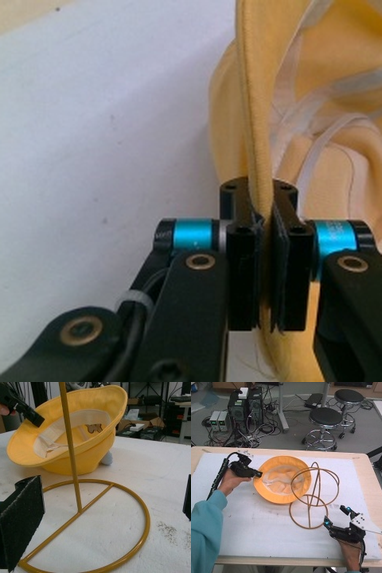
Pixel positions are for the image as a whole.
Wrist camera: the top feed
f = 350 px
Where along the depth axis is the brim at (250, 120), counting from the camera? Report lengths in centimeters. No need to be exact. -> 9
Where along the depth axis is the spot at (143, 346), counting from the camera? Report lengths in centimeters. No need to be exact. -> 5
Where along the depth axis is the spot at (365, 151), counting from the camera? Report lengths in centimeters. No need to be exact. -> 19
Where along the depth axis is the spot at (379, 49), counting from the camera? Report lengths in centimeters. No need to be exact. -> 18
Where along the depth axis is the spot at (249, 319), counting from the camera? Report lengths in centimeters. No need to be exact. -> 8
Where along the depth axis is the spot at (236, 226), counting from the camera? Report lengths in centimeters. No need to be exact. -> 8
